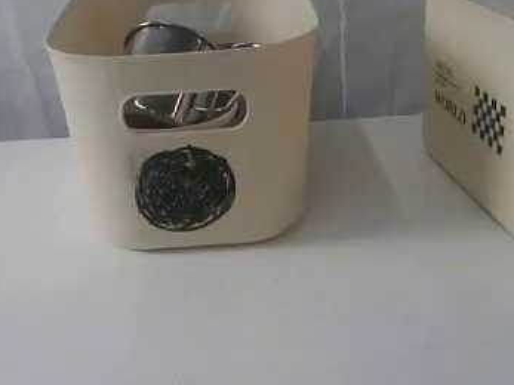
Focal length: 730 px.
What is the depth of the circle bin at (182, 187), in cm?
46.5
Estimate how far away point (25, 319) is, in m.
0.46
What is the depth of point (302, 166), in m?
0.51
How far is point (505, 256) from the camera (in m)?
0.49
